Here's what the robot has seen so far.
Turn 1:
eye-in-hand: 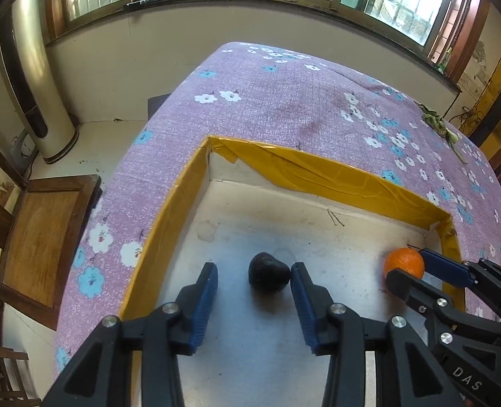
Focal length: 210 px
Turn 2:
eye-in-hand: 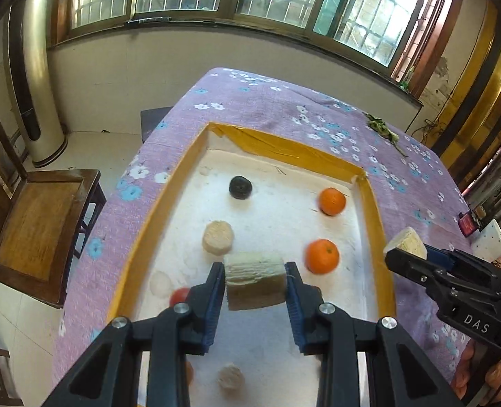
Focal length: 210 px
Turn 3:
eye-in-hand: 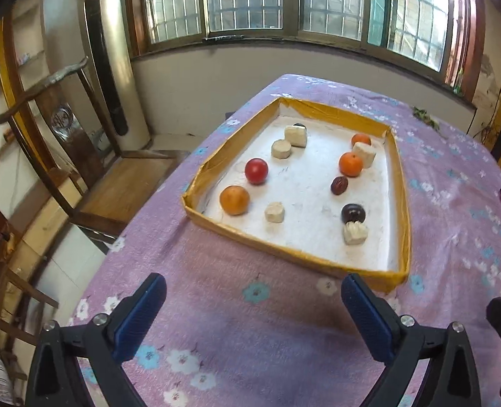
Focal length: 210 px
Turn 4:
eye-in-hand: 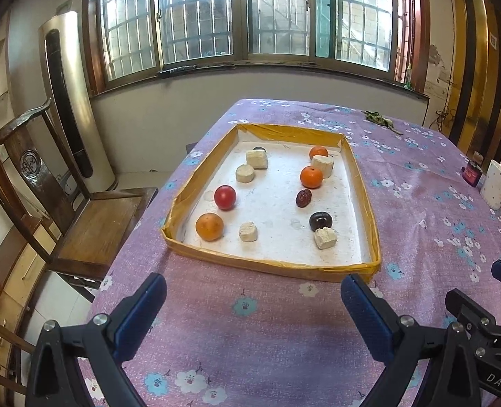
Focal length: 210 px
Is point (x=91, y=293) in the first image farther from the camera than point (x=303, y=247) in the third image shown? no
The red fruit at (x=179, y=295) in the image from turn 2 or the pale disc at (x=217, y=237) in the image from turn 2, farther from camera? the pale disc
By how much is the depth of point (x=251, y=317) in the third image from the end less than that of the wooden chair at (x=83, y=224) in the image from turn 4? 19.0 inches
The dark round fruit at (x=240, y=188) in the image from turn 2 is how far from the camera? 9.0 inches
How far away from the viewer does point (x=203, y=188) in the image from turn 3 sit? 9.2 inches
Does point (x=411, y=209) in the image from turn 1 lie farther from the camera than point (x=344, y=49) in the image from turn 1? no
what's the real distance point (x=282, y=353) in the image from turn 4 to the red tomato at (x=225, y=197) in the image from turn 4 7.6 inches
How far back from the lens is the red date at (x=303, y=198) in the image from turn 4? 11.0 inches
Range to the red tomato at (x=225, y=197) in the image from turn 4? 10.7 inches
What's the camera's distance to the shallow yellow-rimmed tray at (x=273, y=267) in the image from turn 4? 7.2 inches
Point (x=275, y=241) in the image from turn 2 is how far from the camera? 8.5 inches
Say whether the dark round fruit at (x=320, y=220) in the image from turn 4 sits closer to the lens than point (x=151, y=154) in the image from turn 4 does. yes
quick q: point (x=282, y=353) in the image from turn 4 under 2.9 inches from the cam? no
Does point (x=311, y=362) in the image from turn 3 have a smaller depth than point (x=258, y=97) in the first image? yes
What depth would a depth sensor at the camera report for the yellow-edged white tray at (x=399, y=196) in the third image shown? 8.4 inches
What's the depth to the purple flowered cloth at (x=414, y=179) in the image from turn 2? 15.8 inches
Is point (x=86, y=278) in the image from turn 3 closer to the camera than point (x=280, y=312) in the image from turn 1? no
